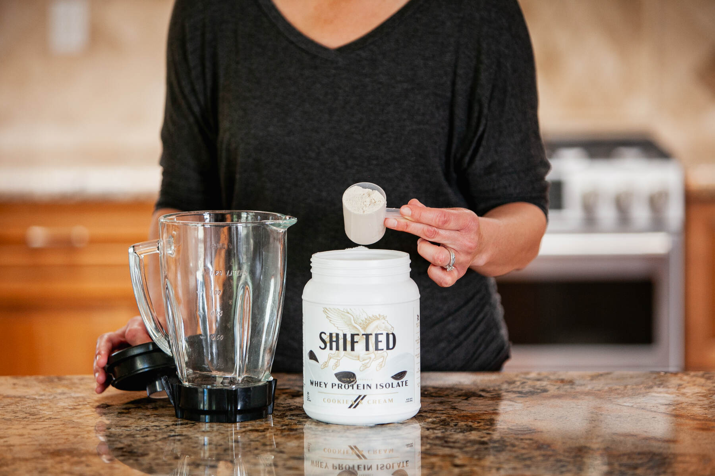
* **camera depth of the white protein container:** 1.4 m
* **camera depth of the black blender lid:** 1.5 m
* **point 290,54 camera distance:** 1.9 m
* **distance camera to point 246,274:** 1.4 m
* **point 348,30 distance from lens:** 1.9 m
